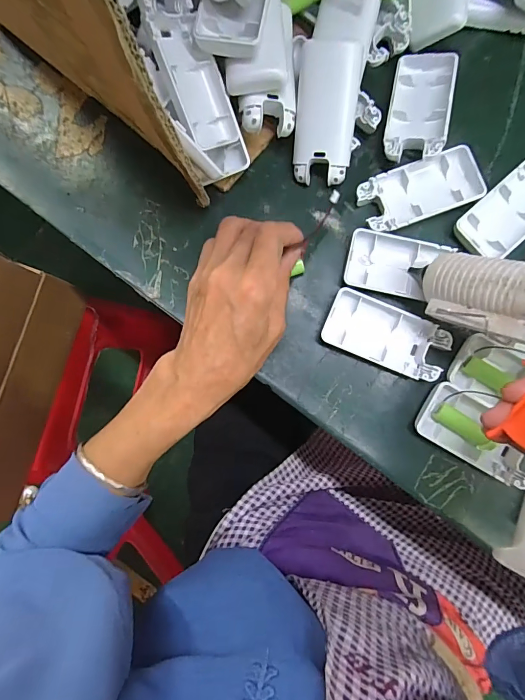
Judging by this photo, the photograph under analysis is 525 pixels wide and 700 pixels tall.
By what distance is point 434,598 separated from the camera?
1.454 ft

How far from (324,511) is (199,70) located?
1.564 ft

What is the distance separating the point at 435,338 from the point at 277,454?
300 mm

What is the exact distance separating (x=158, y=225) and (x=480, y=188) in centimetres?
25.7

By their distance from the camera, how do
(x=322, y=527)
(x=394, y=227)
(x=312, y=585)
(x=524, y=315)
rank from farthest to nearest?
(x=322, y=527), (x=312, y=585), (x=394, y=227), (x=524, y=315)

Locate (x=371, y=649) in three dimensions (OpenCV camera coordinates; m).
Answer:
(0.074, 0.203, 0.266)

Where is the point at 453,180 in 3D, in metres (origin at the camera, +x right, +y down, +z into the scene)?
(0.153, -0.135, 0.312)

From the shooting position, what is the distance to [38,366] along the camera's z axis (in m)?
0.505

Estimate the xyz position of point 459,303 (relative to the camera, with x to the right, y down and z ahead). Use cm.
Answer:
(13.2, -3.1, 26.1)

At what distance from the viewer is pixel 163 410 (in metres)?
0.269

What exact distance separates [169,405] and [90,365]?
0.438m

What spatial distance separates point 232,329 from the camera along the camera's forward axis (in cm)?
24.9

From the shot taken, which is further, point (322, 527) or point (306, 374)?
point (322, 527)

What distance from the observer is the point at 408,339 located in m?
0.312

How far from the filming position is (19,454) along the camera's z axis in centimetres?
52.2

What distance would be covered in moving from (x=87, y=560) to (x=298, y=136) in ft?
1.119

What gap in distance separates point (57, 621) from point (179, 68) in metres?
0.348

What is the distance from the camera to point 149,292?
12.40 inches

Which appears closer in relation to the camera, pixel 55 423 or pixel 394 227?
pixel 394 227

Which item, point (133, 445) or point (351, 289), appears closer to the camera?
point (133, 445)

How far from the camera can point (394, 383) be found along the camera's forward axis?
31.3 centimetres

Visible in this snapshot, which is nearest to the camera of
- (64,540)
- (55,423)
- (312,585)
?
(64,540)

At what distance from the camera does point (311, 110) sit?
0.293 meters
